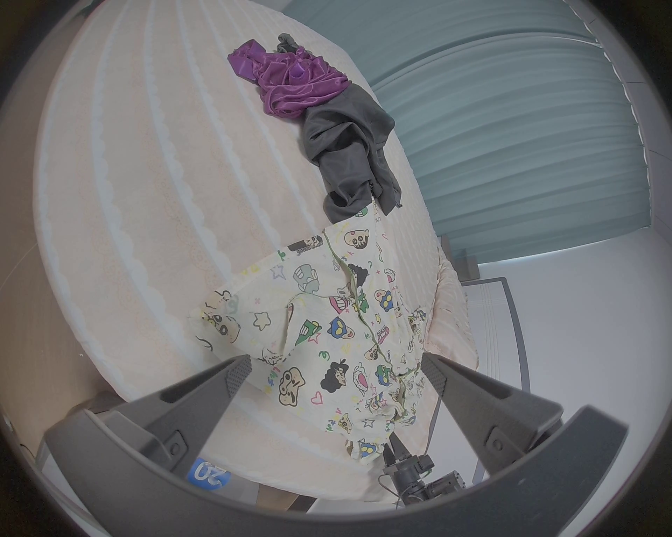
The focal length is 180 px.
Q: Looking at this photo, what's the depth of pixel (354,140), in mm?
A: 303mm or so.
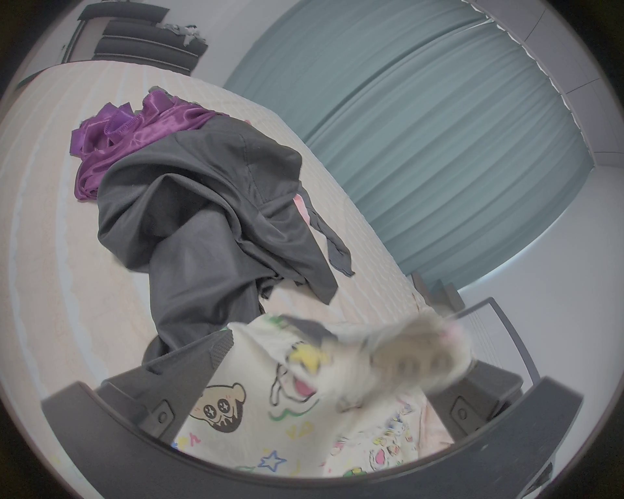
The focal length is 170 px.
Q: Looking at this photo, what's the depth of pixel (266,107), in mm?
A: 1323mm or so.
